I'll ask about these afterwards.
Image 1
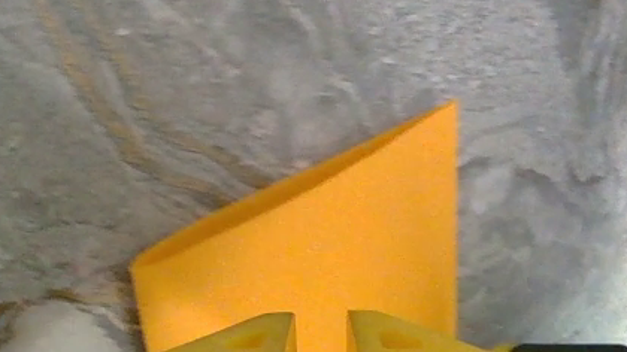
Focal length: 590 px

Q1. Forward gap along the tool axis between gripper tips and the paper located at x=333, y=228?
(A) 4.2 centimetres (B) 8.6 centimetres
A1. A

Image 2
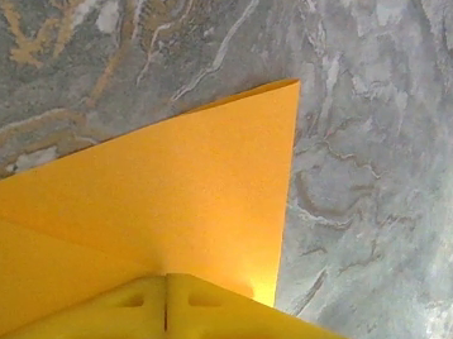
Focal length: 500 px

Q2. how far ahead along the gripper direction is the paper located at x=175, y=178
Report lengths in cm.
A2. 0.5 centimetres

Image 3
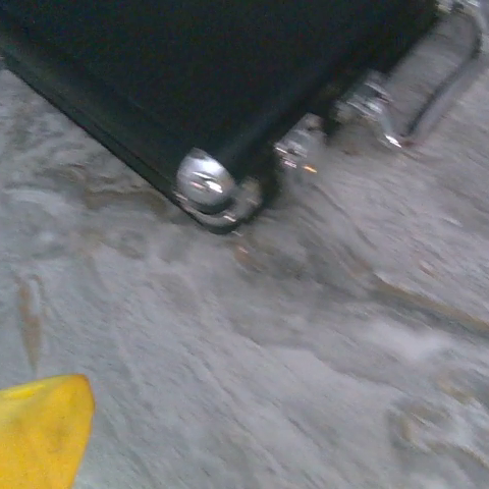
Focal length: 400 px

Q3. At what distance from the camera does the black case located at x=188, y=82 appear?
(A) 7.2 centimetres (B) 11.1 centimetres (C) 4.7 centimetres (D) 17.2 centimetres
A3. D

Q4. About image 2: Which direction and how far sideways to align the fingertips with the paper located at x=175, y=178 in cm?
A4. Right: 0.2 centimetres

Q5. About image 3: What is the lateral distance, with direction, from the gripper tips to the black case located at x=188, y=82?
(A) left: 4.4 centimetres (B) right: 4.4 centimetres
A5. A

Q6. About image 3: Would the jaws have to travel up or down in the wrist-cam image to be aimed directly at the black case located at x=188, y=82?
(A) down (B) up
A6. B

